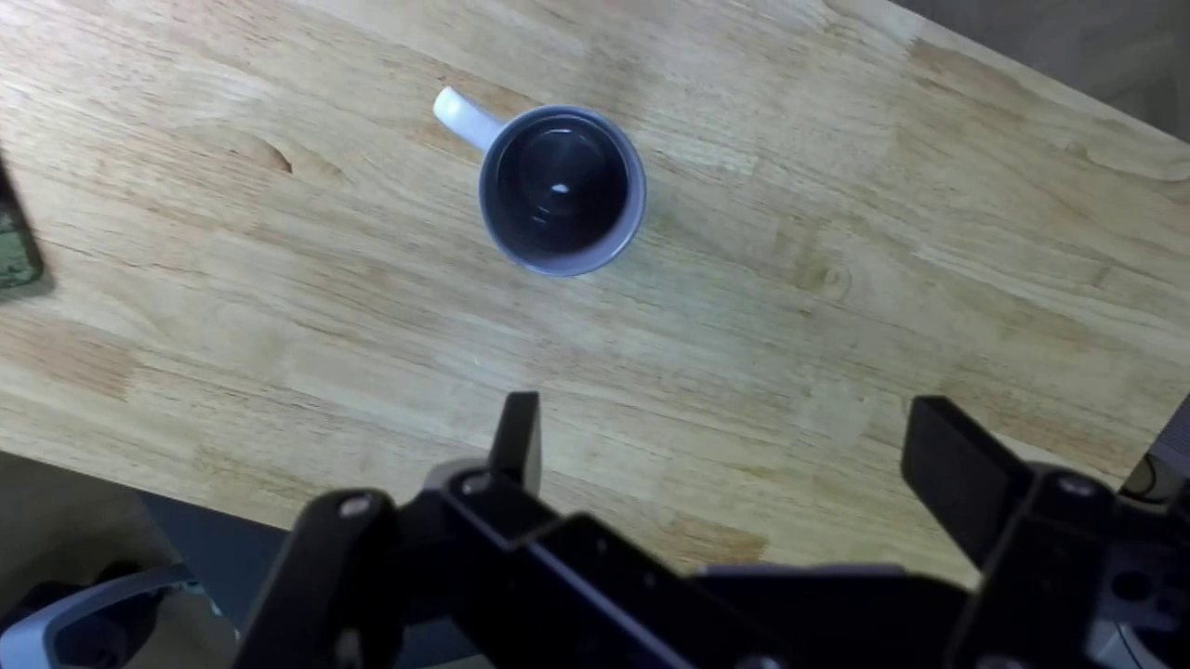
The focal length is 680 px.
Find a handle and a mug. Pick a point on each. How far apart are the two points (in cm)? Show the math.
Handle: pixel (472, 124), depth ≈ 34.9 cm
Mug: pixel (560, 170), depth ≈ 45.6 cm
Difference in the image plane ≈ 3.9 cm
Depth difference = 45.6 - 34.9 = 10.7 cm
Distance = √(difference in the image plane² + depth difference²) = √(3.9² + 10.7²) = 11.4 cm
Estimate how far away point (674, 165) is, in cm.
46.5
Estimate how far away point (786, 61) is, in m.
0.446
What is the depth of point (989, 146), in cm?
47.2
